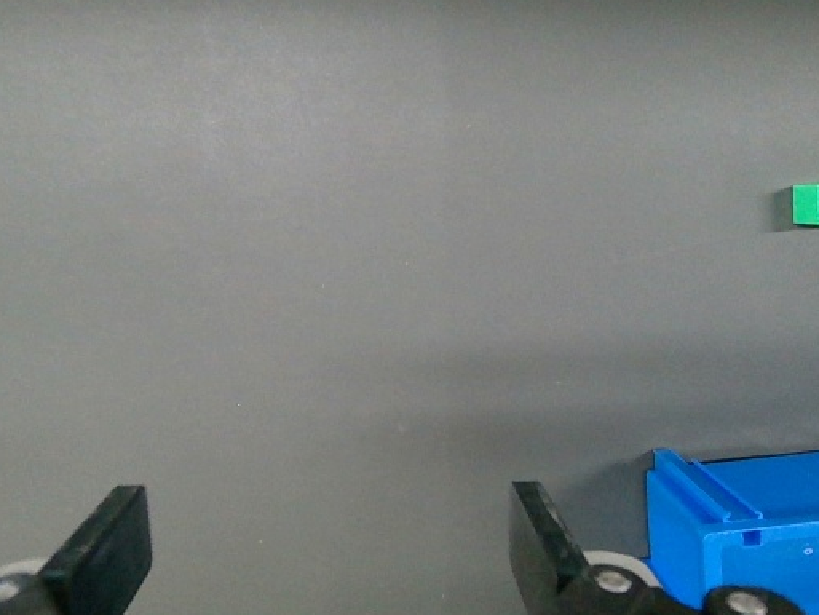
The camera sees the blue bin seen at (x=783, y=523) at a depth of 458 millimeters.
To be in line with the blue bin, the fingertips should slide 318 millimeters to the right.
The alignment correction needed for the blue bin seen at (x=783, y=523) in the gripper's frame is 318 millimeters to the right and 136 millimeters down.
